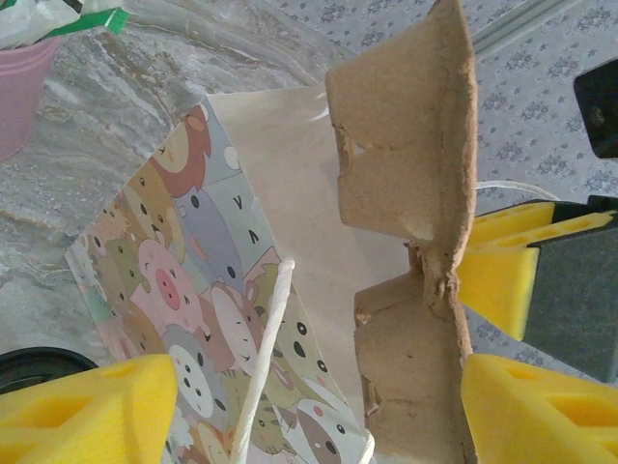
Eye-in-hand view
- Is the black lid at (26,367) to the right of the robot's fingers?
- no
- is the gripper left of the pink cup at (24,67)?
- no
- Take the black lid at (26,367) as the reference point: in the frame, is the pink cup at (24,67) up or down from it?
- up
